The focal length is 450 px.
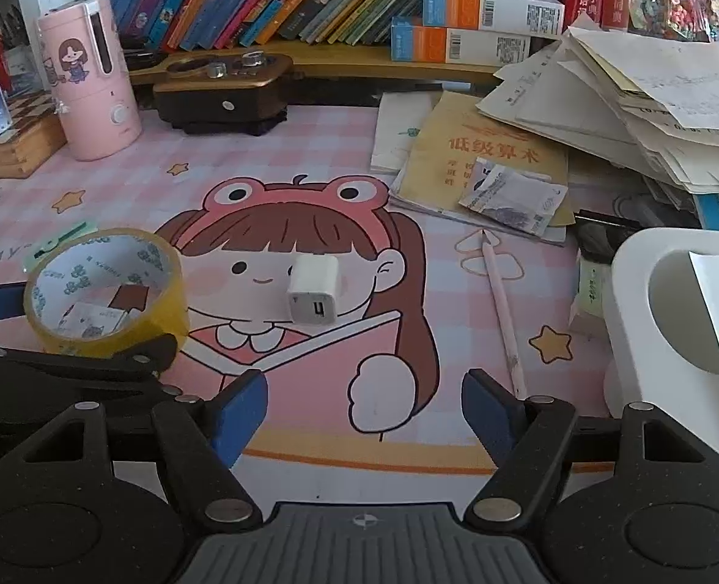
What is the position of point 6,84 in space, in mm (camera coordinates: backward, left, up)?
(-475, 529, 301)

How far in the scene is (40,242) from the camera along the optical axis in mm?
307

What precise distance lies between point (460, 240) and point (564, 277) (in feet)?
0.234

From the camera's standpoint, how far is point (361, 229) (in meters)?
0.300

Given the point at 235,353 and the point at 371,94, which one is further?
the point at 371,94

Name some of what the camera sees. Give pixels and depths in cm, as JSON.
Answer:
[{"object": "white charger cube", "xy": [313, 290], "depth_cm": 23.0}, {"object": "white holder", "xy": [684, 321], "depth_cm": 15.5}, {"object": "pencil", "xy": [501, 308], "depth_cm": 24.5}, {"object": "yellow tape roll", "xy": [92, 343], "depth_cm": 18.0}]

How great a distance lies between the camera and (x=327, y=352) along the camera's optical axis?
23.4cm

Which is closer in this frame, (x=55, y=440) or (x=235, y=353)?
(x=55, y=440)

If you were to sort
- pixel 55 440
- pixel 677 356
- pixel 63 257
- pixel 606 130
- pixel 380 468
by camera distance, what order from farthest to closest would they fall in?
1. pixel 606 130
2. pixel 63 257
3. pixel 380 468
4. pixel 677 356
5. pixel 55 440

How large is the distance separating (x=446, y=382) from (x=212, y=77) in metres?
0.338

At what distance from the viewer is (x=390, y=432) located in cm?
20.1

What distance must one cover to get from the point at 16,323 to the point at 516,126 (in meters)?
0.421

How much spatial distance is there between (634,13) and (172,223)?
487mm

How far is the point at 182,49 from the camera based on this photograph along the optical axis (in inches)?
19.80

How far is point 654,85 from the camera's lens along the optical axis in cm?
23.9

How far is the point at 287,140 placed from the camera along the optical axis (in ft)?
1.276

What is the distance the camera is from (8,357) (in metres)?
0.128

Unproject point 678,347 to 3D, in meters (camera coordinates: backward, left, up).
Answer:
(-0.154, -0.131, -0.024)
